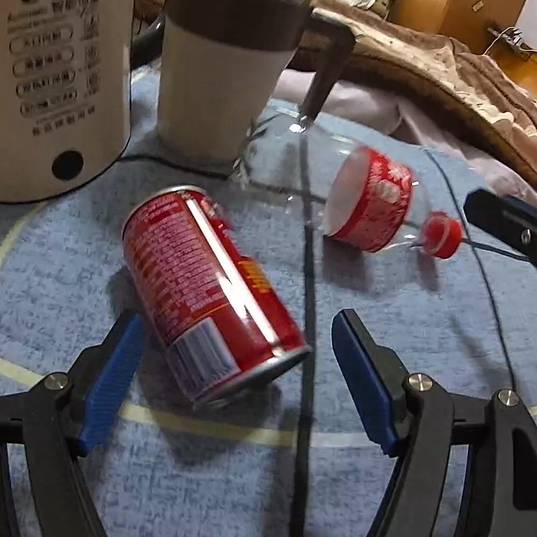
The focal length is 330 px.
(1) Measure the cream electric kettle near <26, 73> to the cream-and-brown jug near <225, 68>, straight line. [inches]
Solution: 4.1 inches
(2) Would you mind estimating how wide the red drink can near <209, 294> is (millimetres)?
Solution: 46 millimetres
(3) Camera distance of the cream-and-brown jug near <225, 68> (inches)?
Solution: 6.5 inches
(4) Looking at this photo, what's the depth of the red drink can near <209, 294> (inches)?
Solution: 4.3 inches
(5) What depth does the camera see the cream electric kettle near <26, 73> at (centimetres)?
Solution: 12.1 centimetres
